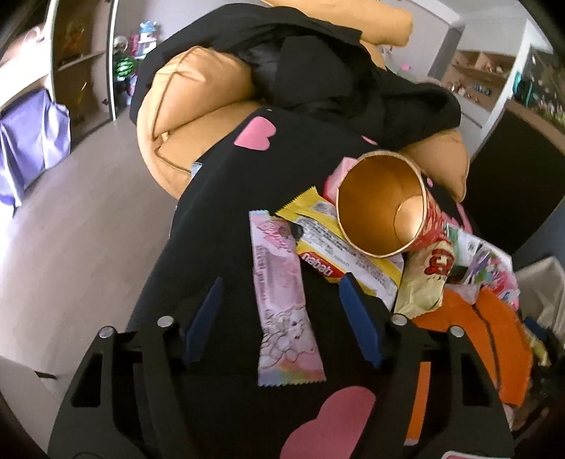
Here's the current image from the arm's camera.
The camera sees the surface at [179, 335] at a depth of 6.7 centimetres.
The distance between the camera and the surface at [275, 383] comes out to 9.6 centimetres.
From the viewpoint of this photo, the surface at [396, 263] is 15.4 centimetres away.
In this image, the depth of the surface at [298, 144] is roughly 24.9 centimetres.
